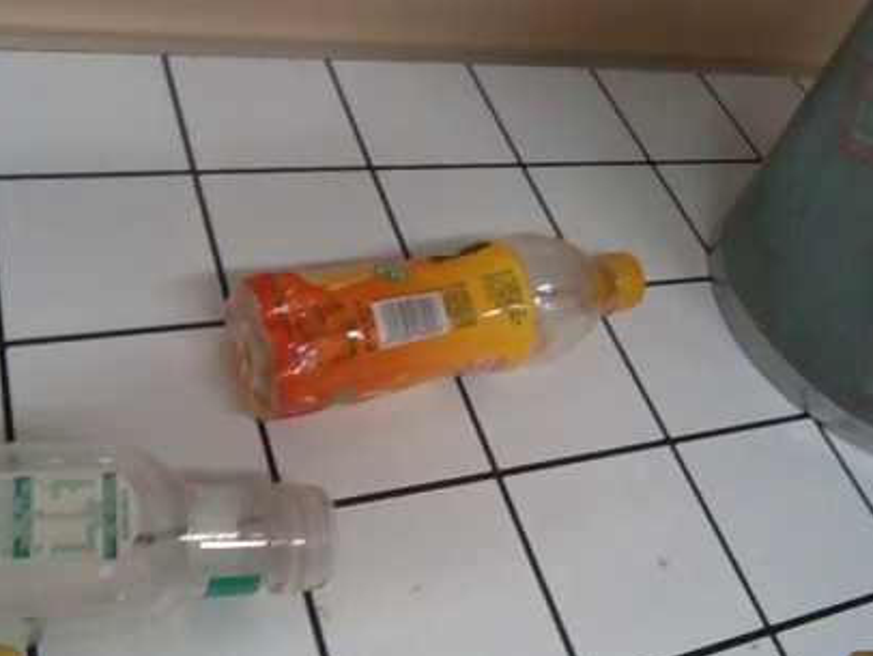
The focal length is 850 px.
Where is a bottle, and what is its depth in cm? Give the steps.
Location: (347, 334)
Edge pixels: (427, 258), (449, 375)
Size in the image = √((449 − 427)² + (375 − 258)²) = 119 px
Actual size ≈ 5.2 cm
Distance from the camera = focal length × actual size / size in the image = 850 × 5.2 / 119 = 37.1 cm
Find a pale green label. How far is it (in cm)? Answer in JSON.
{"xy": [11, 515], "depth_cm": 25.6}
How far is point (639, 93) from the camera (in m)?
0.610
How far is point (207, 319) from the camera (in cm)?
39.5
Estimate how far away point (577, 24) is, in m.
0.628
